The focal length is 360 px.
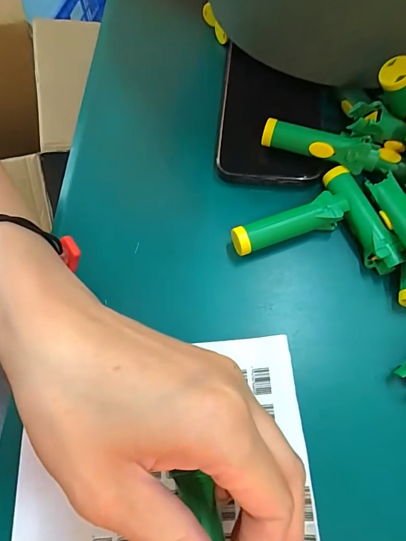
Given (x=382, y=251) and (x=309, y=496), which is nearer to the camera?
(x=309, y=496)

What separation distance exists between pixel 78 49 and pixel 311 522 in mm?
817

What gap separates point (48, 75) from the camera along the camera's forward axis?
71.9cm

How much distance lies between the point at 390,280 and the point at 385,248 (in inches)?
1.01

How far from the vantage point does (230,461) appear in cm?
11.6

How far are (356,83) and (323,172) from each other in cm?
8.3

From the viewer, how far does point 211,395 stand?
121 mm

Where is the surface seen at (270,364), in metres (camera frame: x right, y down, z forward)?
(0.040, 0.055, 0.210)

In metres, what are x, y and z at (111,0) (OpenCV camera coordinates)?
(-0.090, -0.264, 0.355)

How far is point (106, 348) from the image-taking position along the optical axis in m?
0.128

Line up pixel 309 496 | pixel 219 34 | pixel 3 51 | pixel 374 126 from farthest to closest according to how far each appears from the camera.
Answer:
pixel 3 51 > pixel 219 34 > pixel 374 126 > pixel 309 496

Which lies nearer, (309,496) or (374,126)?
(309,496)

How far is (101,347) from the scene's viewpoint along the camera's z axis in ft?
0.419

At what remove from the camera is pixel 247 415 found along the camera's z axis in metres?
0.122

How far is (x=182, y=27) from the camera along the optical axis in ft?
1.173

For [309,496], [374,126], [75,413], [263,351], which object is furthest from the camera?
[374,126]

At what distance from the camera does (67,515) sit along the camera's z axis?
0.636ft

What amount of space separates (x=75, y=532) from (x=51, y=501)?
2.0 centimetres

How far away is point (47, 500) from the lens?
0.196m

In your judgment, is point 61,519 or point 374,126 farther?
point 374,126

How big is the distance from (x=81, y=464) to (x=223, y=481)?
0.047 metres

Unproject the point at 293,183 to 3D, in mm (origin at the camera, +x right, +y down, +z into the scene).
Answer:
(67, -65, 268)
